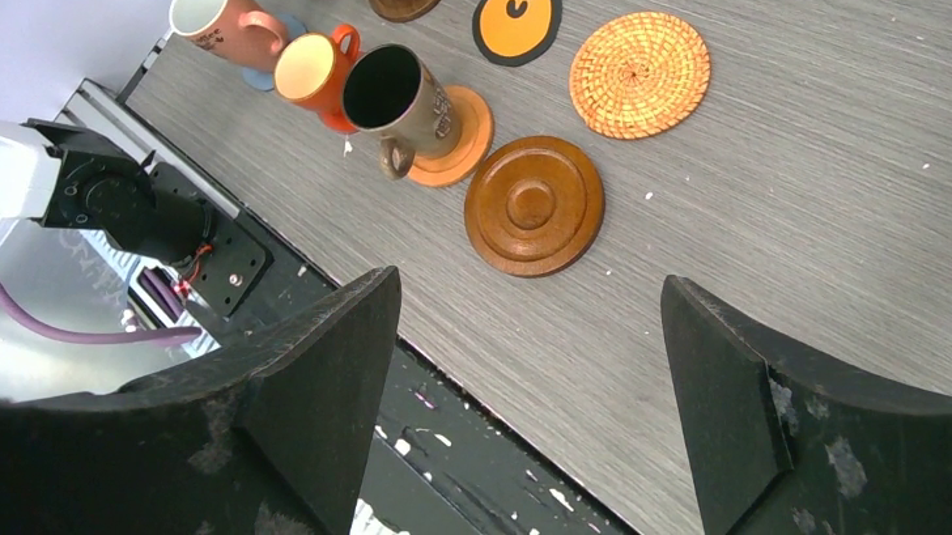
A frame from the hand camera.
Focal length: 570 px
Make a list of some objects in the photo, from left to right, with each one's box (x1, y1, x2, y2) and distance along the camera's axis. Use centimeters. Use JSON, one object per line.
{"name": "blue coaster", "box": [242, 14, 306, 92], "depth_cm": 57.0}
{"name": "orange mug", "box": [275, 24, 360, 133], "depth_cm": 47.2}
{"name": "dark metallic mug", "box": [341, 44, 460, 179], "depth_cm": 43.1}
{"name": "round orange coaster", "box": [407, 85, 494, 187], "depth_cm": 46.7}
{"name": "brown wooden coaster", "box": [464, 136, 604, 277], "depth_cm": 42.6}
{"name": "woven orange coaster", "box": [569, 12, 710, 139], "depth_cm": 42.9}

